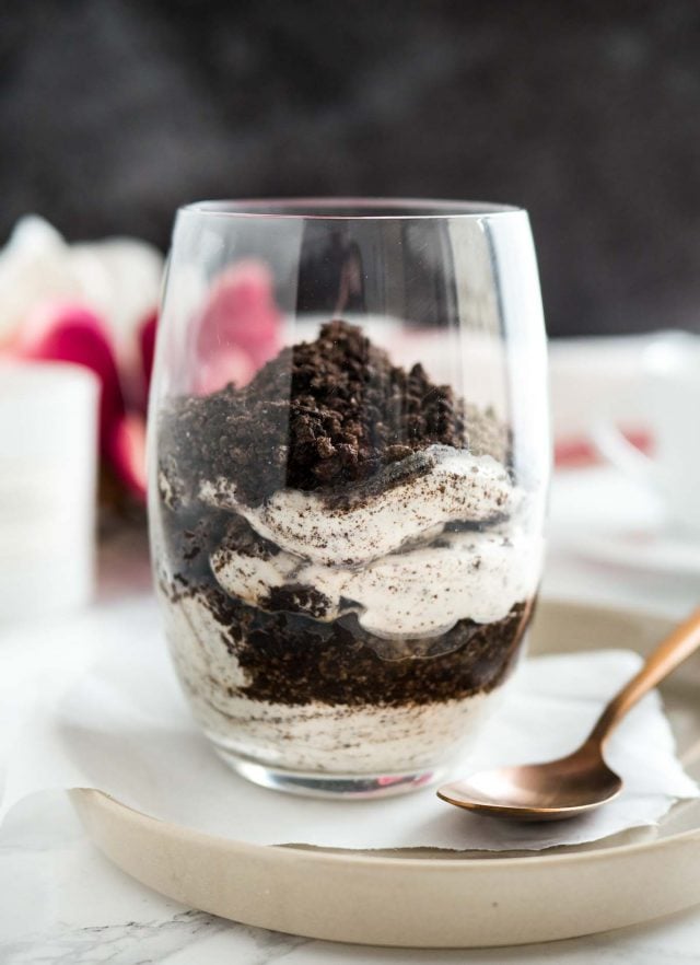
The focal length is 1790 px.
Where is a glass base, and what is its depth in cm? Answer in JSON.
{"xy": [331, 780], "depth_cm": 31.8}
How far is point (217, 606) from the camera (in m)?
0.311
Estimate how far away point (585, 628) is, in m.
0.401
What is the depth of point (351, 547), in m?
0.298
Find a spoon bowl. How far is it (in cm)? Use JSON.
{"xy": [538, 788], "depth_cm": 31.7}
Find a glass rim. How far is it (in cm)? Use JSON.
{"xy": [349, 210], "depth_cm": 34.3}
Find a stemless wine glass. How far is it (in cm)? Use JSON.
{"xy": [346, 479], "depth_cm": 29.7}
